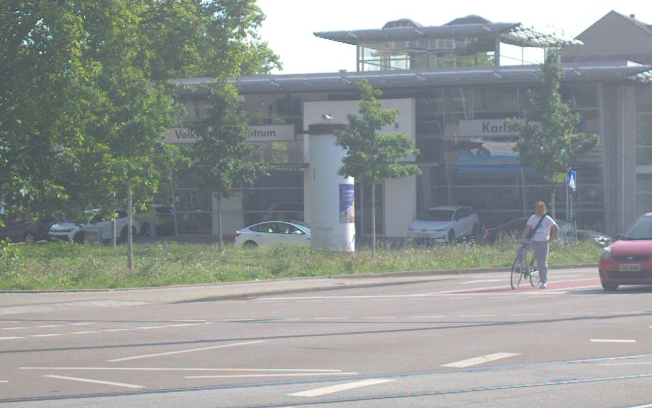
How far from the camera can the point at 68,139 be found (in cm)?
5761

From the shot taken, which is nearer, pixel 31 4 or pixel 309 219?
pixel 31 4

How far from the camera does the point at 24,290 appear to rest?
31243mm

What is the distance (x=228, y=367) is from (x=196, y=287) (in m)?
17.2

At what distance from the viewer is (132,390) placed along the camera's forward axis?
14.3m

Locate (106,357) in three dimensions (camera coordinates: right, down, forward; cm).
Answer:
(-214, 149, 1697)

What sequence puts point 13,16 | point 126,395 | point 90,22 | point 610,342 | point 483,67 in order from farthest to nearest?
point 483,67
point 13,16
point 90,22
point 610,342
point 126,395

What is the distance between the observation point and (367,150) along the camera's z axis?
46.3m

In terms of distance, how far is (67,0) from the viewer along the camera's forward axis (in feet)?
175

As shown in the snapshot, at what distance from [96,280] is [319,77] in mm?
45086

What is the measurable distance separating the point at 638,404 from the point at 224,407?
10.3 ft

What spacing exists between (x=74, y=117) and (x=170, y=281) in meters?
16.7

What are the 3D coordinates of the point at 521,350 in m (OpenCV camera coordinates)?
(1.99, 1.48, 17.69)

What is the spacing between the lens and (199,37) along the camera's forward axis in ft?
176

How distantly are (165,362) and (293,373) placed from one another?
150 cm

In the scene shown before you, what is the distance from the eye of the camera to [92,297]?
100.0ft

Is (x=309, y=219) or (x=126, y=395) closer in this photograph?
(x=126, y=395)

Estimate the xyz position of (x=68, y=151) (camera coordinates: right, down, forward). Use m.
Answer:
(-8.56, -1.75, 57.96)

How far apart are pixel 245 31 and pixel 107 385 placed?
41539 millimetres

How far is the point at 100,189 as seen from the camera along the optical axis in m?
57.3

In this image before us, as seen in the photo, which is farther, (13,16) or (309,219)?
(309,219)

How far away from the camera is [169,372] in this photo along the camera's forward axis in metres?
15.5

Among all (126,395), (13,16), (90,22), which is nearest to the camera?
(126,395)
